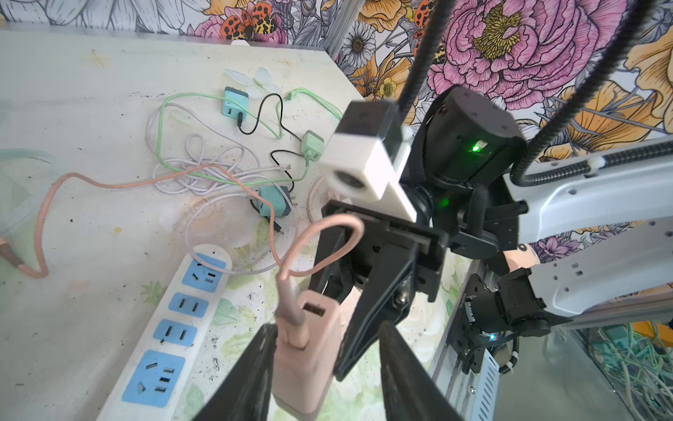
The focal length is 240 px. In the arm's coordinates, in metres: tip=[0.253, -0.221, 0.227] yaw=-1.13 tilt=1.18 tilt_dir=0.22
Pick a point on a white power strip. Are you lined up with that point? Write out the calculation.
White power strip: at (145, 393)
Where the gripper would land if lowered straight down: (229, 377)
Error right in the picture ≈ -0.068 m
Error up in the picture ≈ -0.013 m
Picture right, in the arm's axes = (cos(yaw), sin(yaw)) = (cos(-1.13), sin(-1.13)) = (0.427, -0.904)
Picture up, in the arm's axes = (-sin(yaw), cos(yaw)) = (0.904, 0.427)
Move = error right × picture right + error up × picture up = -0.068 × (0.427, -0.904) + (-0.013) × (0.904, 0.427) = (-0.041, 0.056) m
Target = tip + move = (0.253, -0.221) + (-0.041, 0.056) = (0.212, -0.165) m
Length of the move = √((-0.041)² + 0.056²) = 0.069 m
Lined up (within 0.02 m)? 0.069 ≥ 0.02, so no
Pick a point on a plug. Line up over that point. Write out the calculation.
Plug: at (302, 366)
Where the gripper would land if lowered straight down: (229, 377)
Error right in the picture ≈ -0.001 m
Error up in the picture ≈ -0.007 m, after correcting for the viewing angle (in raw pixels, the point is above the landing spot)
Picture right, in the arm's axes = (cos(yaw), sin(yaw)) = (cos(-1.13), sin(-1.13)) = (0.427, -0.904)
Picture up, in the arm's axes = (-sin(yaw), cos(yaw)) = (0.904, 0.427)
Move = error right × picture right + error up × picture up = -0.001 × (0.427, -0.904) + (-0.007) × (0.904, 0.427) = (-0.007, -0.002) m
Target = tip + move = (0.253, -0.221) + (-0.007, -0.002) = (0.246, -0.223) m
Length of the move = √((-0.007)² + (-0.002)²) = 0.007 m
Lined up before the move (within 0.02 m)? 0.007 < 0.02, so yes
